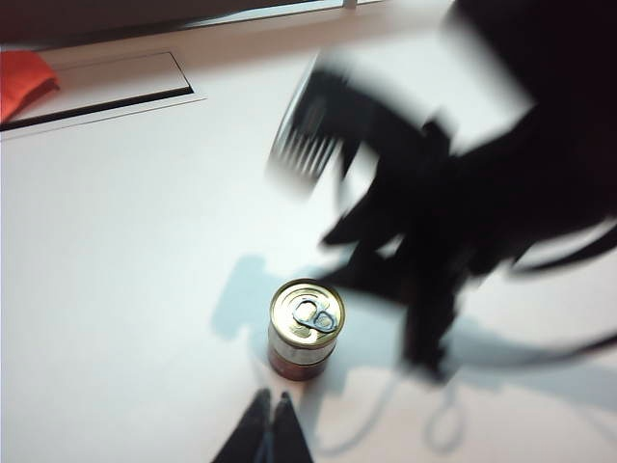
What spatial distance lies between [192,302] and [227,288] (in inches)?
1.25

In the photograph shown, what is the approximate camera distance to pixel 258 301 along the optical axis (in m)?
0.39

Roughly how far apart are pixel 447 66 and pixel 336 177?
1.010ft

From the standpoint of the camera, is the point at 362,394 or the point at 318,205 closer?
the point at 362,394

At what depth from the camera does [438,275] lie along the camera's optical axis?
202mm

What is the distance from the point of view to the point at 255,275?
406 millimetres

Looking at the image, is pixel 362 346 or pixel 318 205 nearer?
pixel 362 346

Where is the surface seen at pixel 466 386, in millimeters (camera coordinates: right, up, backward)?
(125, -129, -368)

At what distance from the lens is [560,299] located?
43.4 centimetres

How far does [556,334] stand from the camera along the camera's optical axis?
409 millimetres

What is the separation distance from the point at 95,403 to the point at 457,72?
0.62 meters

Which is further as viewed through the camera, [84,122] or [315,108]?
[84,122]

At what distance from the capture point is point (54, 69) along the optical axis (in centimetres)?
54.1

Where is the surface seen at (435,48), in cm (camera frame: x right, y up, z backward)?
(18.5, 28.7, -68.7)

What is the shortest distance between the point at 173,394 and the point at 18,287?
0.17m

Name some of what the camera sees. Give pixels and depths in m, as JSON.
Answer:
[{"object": "recessed panel", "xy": [107, 92], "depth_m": 0.529}]

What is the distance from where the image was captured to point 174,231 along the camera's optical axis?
423mm

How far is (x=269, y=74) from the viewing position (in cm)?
59.1
